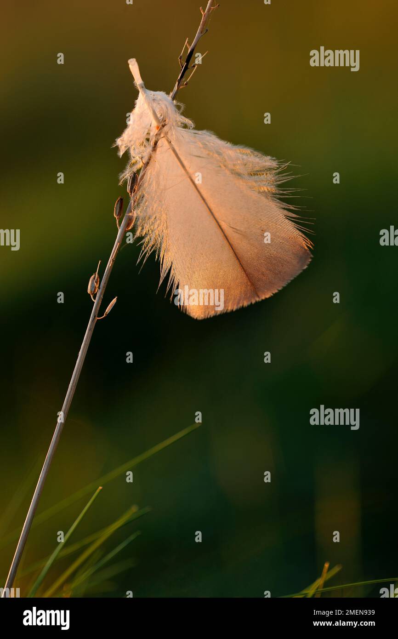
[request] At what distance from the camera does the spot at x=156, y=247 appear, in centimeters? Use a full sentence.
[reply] The spot at x=156, y=247 lies at roughly 14.4 centimeters from the camera.
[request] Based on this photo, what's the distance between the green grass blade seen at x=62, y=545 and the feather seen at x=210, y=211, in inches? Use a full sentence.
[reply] The green grass blade seen at x=62, y=545 and the feather seen at x=210, y=211 are 3.3 inches apart.
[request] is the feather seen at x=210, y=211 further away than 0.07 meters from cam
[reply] Yes.
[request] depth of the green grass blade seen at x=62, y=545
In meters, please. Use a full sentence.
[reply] The camera is separated from the green grass blade seen at x=62, y=545 by 0.137 meters.
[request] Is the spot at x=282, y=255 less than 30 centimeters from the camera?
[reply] Yes.
